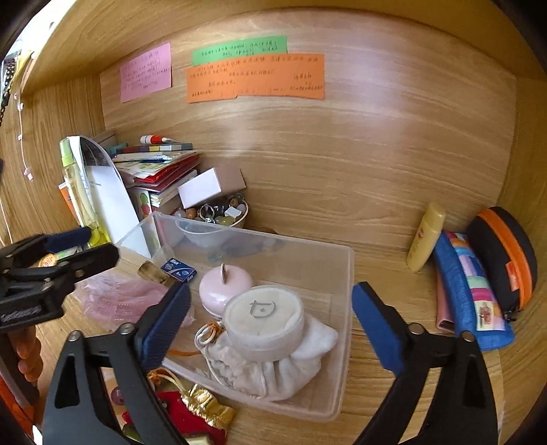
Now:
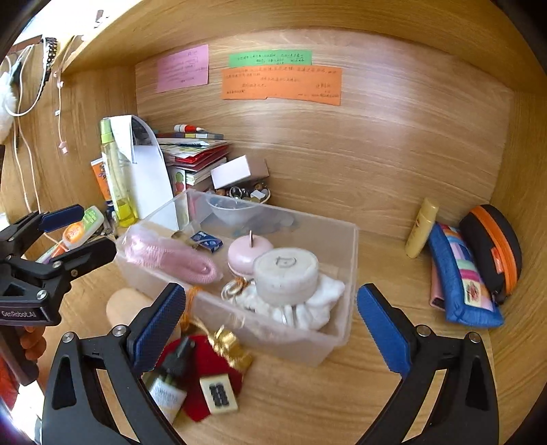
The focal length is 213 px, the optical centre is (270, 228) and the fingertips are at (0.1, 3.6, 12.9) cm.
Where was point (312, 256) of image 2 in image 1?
[296, 297]
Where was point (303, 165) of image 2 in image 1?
[284, 172]
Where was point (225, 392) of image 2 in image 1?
out of view
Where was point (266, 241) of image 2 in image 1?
[243, 272]
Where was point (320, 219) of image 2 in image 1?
[307, 242]
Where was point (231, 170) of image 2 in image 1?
[201, 186]
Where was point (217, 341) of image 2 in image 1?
[191, 400]
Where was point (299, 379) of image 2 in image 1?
[288, 431]
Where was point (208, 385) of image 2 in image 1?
out of view
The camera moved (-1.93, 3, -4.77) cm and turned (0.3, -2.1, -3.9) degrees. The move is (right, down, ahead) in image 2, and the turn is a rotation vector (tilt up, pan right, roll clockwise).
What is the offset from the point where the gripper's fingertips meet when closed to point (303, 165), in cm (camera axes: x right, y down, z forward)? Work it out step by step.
Match in image 1: (284, 172)
Lens distortion: small
Corrected for the turn = (284, 172) rotated by (-0.3, 2.1, 3.9) degrees = (296, 174)
Shift in y = 174 - 165 = 9 px, too small to triangulate
Estimated depth ≈ 34.6 cm
Right of the camera ≈ 5.6 cm
Down from the camera ≈ -10.6 cm
Offset = (right, down, depth) - fingertips = (5.6, -10.6, 34.6) - (0.1, 3.6, 12.9) = (5.5, -14.2, 21.7) cm
Between the fingers? no
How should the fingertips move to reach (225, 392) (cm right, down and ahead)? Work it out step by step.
Match in image 1: out of view, so can't triangulate
Estimated depth ≈ 12.9 cm
Right of the camera ≈ -3.6 cm
Down from the camera ≈ 13.1 cm
Offset = (right, down, depth) - fingertips = (-3.6, 13.1, 12.9) - (0.1, 3.6, 12.9) = (-3.7, 9.5, 0.0) cm
Between the fingers? no
